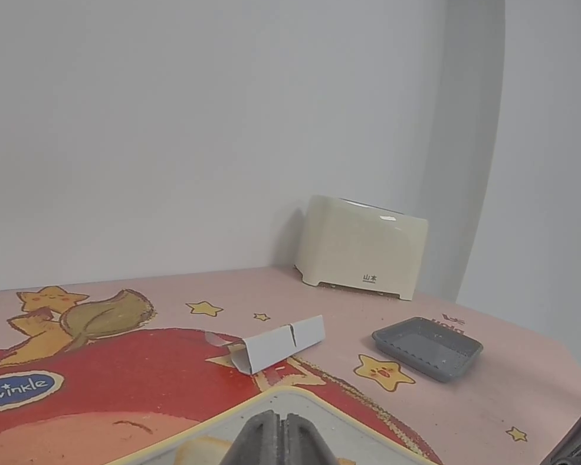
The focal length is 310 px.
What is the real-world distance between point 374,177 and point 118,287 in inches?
28.35

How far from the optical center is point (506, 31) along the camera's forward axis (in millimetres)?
790

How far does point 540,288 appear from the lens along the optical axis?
79.5 centimetres

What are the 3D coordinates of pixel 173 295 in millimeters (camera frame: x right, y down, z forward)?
(-130, 68, 320)

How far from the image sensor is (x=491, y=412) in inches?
8.23

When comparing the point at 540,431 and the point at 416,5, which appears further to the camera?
the point at 416,5

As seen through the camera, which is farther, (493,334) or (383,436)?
(493,334)

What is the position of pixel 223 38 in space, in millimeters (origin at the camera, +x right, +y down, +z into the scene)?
(-86, -264, 377)

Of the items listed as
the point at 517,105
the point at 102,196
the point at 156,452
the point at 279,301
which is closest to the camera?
the point at 156,452

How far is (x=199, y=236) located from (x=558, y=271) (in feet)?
3.402

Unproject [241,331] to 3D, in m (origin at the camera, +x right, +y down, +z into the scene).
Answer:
(-0.045, 0.092, 0.274)

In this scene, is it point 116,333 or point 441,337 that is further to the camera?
point 441,337

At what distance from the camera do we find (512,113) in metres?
0.807

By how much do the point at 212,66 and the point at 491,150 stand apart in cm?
86.5

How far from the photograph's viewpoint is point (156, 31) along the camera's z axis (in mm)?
300

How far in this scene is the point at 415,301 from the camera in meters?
0.540

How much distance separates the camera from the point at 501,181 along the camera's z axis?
33.12 inches

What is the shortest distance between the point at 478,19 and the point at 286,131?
2.935 feet

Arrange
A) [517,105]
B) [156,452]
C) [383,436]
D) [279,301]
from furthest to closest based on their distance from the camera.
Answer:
[517,105] → [279,301] → [383,436] → [156,452]

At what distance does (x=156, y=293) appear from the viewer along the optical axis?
31.6 centimetres

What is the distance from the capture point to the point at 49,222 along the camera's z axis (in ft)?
0.823

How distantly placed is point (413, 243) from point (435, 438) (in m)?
0.387

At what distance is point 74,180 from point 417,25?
1.009 m
